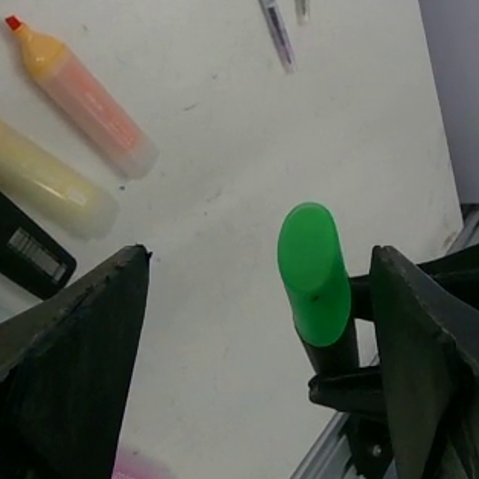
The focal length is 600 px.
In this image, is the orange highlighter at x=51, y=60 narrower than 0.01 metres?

no

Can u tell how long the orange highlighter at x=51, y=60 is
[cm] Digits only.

10.4

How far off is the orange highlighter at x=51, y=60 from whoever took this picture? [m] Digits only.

0.278

